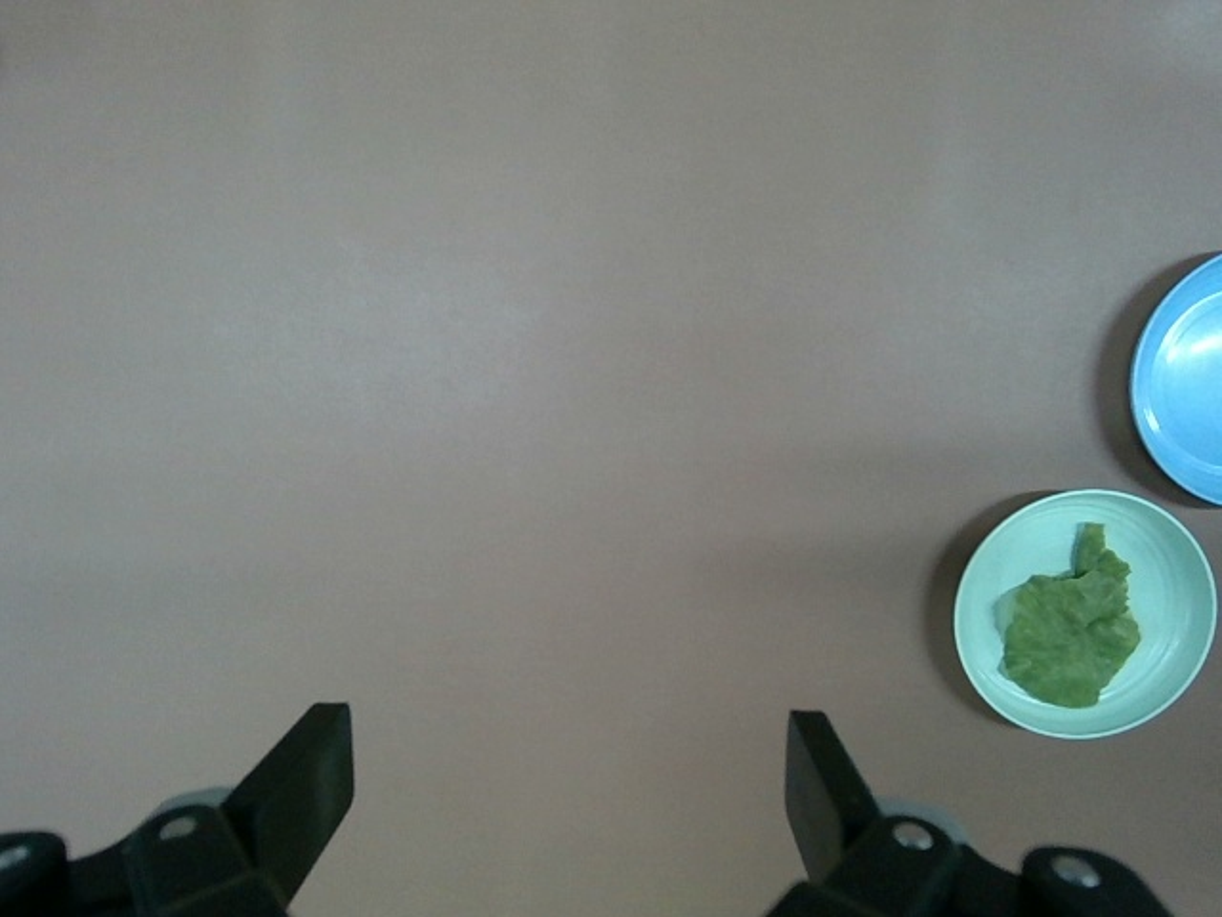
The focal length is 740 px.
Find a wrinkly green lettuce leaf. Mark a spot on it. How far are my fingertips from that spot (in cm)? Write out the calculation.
Where the fingertips would meet: pixel (570, 746), depth ≈ 16.4 cm
Wrinkly green lettuce leaf: pixel (1072, 629), depth ≈ 58.0 cm
Ahead = object depth - fingertip depth = 58.0 - 16.4 = 41.6 cm
Right of the fingertips ≈ 37.0 cm
Down from the fingertips ≈ 6.6 cm
Total distance = √(ahead² + right² + down²) = √(41.6² + 37.0² + 6.6²) = 56.1 cm
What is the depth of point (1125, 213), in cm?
55.8
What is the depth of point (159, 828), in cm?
10.8
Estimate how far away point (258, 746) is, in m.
0.629
